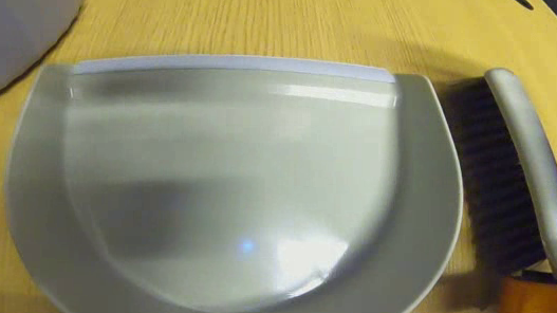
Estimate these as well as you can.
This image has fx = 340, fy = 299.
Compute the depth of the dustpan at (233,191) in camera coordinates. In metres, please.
0.153 metres

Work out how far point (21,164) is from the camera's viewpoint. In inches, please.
4.6 inches

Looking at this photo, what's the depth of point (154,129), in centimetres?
15.6 centimetres

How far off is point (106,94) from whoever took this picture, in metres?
0.154 metres

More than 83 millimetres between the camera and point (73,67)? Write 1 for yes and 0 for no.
1

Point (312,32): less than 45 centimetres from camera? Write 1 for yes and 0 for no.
1

